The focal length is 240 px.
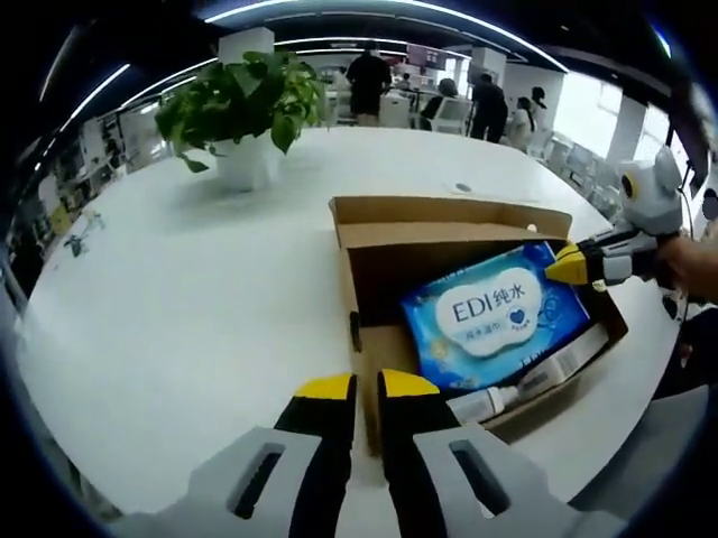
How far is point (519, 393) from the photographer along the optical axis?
6.67 inches

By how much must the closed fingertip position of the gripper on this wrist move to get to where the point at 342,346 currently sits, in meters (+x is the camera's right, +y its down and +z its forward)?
(-0.022, 0.028, 0.099)

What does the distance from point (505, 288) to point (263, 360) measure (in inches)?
9.60

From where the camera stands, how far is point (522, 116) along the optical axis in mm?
2098

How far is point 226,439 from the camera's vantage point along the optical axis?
5.55 inches

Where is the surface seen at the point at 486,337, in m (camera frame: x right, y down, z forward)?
(0.101, 0.061, 0.179)

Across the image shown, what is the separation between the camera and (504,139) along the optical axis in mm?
2509

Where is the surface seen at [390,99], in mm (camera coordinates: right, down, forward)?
(282, -2061, 2371)

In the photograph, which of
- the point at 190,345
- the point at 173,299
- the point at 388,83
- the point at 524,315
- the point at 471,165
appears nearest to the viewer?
the point at 524,315

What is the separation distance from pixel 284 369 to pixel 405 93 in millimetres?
3633

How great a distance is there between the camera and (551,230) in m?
0.265

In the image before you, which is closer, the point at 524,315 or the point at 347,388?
the point at 347,388

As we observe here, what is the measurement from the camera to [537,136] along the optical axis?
214.5cm

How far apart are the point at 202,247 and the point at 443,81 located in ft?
8.761

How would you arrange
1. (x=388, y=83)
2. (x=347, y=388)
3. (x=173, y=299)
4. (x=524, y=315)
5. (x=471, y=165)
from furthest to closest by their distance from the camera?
(x=388, y=83) → (x=471, y=165) → (x=173, y=299) → (x=524, y=315) → (x=347, y=388)

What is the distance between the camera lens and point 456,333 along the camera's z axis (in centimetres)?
18.8

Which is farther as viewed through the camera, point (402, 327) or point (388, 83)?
point (388, 83)

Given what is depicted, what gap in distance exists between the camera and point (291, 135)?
1.077 ft

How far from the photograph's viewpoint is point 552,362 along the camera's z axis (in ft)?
0.479

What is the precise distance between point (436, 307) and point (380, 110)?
2.982 metres

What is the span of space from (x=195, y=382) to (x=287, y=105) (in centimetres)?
48.3

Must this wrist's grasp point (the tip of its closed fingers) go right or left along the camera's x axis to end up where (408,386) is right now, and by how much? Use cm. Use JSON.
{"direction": "right", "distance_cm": 2.0}

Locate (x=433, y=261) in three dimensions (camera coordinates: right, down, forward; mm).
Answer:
(61, -5, 216)

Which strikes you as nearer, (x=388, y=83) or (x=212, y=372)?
(x=212, y=372)

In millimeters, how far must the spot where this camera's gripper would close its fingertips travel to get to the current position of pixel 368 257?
96

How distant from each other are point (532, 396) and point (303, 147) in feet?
2.583

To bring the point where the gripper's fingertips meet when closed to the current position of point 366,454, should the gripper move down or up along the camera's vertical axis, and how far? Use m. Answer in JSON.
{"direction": "down", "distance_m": 0.103}
